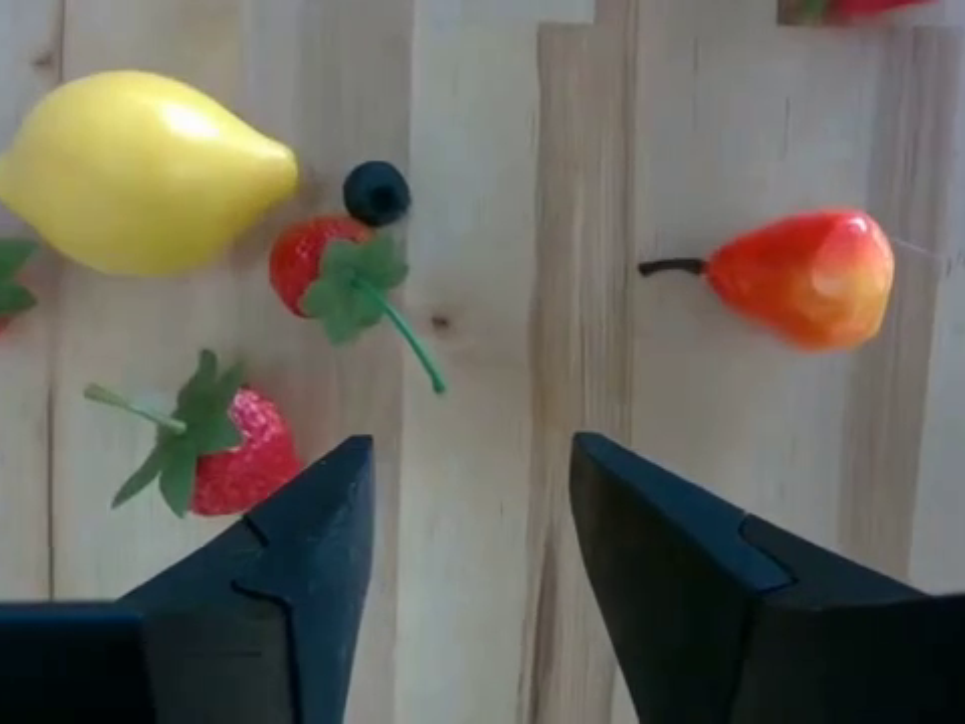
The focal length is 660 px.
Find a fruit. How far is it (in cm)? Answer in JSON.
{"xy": [135, 171], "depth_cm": 13.2}
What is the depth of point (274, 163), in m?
0.145
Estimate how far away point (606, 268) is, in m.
0.163
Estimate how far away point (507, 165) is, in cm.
16.2
